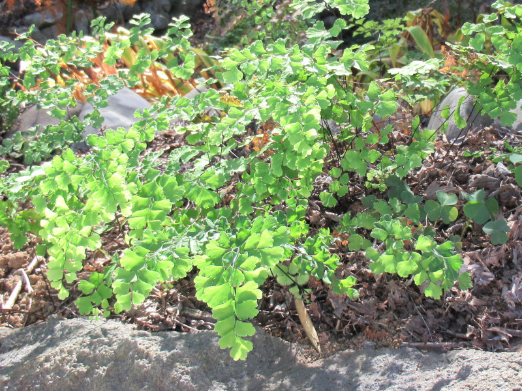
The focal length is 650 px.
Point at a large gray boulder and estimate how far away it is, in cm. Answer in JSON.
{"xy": [41, 118], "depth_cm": 180.5}
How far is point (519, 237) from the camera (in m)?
1.18
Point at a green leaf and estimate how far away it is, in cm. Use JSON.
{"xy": [421, 40], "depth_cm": 172.5}
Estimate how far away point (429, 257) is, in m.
1.00
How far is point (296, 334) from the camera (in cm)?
113.5
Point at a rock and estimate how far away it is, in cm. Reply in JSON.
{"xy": [115, 113], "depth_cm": 173.6}
